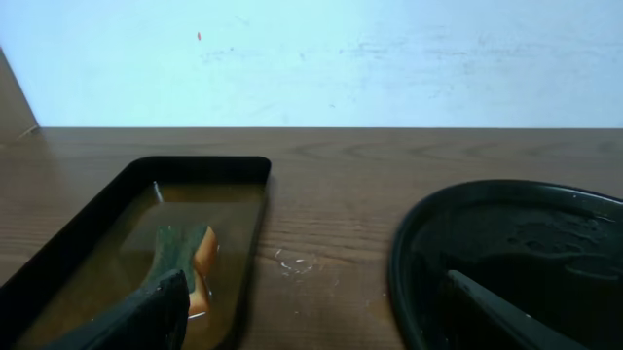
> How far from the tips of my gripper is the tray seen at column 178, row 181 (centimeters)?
About 39.5 cm straight-line.
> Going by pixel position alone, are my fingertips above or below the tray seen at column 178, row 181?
The fingertips appear below the tray seen at column 178, row 181 in the photo.
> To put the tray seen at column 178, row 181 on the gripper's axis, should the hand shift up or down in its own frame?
Shift down.
